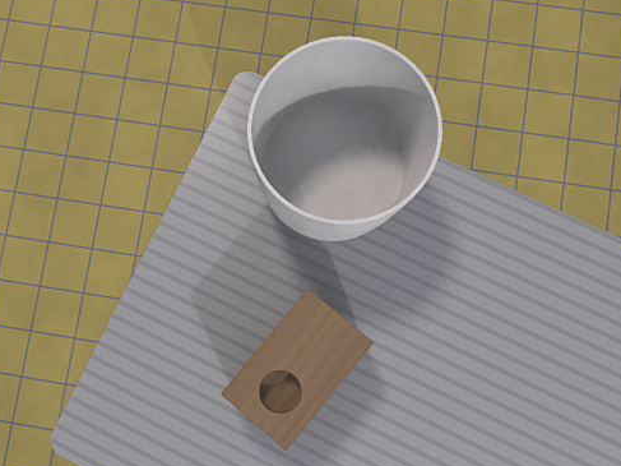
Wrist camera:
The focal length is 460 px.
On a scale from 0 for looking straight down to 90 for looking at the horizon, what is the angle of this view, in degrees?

11

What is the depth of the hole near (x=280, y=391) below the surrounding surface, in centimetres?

1.1

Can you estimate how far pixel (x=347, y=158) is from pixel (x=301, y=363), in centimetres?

14.9

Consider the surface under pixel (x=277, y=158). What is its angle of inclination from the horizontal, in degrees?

0

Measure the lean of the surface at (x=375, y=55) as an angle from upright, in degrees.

0

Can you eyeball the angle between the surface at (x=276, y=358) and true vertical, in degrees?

90

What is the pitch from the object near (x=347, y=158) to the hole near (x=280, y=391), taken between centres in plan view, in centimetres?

15.6

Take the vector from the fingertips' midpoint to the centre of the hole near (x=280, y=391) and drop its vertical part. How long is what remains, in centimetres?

0.7

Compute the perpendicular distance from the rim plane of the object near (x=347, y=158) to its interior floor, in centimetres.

6.7

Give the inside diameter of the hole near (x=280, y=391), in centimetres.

2.6

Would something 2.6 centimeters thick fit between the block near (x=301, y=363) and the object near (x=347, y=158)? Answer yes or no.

Yes.

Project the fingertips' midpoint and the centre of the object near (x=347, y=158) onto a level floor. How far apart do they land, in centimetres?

15.1

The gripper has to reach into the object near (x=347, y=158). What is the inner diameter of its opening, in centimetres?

10.6

